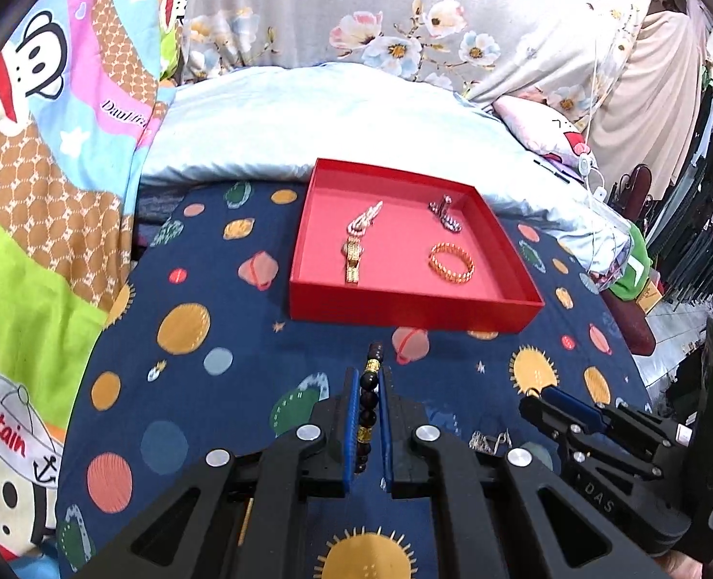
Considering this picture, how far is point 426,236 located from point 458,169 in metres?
0.204

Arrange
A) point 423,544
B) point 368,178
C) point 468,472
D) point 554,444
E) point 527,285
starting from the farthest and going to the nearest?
point 368,178 > point 527,285 > point 554,444 > point 423,544 > point 468,472

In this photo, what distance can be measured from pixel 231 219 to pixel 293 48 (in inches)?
36.66

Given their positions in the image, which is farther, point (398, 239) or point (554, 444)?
point (398, 239)

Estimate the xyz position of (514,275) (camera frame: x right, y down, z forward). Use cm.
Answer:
(18.0, -1.7, 30.4)

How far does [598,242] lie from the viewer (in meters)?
0.537

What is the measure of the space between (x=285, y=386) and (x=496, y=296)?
0.821 feet

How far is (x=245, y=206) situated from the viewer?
14.22 inches

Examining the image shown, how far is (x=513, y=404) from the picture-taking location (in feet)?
0.750

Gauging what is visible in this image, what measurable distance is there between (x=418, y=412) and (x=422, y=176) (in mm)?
380

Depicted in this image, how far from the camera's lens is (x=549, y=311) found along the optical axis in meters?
0.323

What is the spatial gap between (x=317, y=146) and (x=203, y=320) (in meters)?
0.324

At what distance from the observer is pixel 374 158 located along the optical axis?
17.15 inches

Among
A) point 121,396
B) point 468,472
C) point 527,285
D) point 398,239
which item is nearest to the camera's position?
point 468,472

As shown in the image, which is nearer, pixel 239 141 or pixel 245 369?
pixel 245 369

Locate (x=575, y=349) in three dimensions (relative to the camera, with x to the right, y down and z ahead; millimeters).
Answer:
(268, 72, 286)

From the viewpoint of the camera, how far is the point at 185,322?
0.760 ft

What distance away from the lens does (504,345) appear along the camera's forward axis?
0.896 feet

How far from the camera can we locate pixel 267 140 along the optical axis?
42.2 cm

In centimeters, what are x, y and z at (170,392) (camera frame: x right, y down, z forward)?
(-14.5, 7.9, 18.7)

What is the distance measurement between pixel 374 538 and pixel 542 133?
1.154m

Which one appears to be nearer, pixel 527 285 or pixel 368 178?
pixel 527 285

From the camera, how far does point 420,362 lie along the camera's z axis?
0.807 ft
